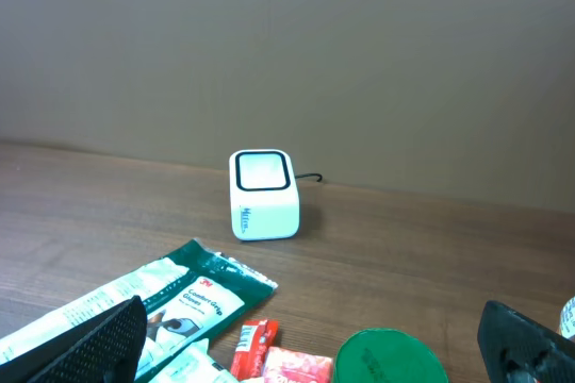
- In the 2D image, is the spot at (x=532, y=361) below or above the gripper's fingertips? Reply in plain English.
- In the 2D image, the spot at (x=532, y=361) is below the gripper's fingertips.
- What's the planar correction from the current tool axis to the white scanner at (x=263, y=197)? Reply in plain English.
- The gripper should go 6.6 cm left and 12.2 cm down.
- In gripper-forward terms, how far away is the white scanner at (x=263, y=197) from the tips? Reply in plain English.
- Close to 33.0 cm.
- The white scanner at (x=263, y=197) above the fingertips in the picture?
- Yes.
